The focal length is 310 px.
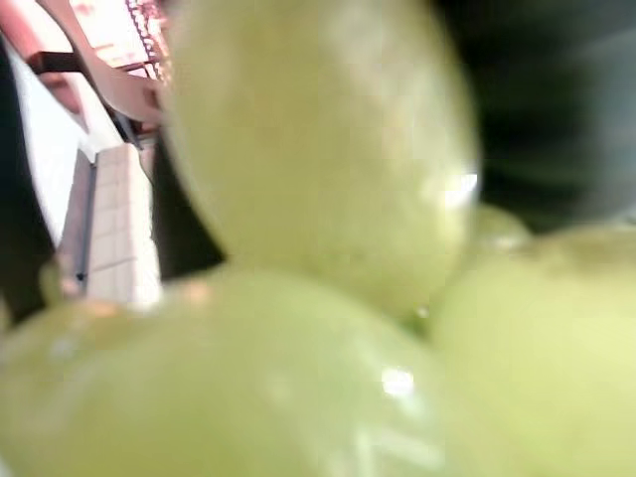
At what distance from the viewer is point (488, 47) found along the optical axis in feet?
0.249

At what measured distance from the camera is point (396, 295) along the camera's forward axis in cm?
10.6

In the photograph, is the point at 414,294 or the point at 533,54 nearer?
the point at 533,54

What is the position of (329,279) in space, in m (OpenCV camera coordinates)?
(0.001, 0.006, 0.094)

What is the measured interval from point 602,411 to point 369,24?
19.7 centimetres

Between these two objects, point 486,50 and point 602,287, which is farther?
point 602,287

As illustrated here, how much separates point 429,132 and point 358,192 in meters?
0.023

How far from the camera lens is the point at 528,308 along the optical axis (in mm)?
147

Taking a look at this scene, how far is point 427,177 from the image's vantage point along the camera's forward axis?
0.081m

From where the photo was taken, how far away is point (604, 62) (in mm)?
74

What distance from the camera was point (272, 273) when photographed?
9.7cm

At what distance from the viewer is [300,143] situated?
3.05 inches

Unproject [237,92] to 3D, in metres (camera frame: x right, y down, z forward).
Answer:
(-0.021, -0.041, 0.076)

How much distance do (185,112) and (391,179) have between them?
58 mm

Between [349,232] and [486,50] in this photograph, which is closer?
[486,50]

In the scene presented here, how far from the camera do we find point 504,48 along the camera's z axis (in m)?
0.076

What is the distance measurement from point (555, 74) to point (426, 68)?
3.2 cm

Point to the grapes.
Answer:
(318, 199)
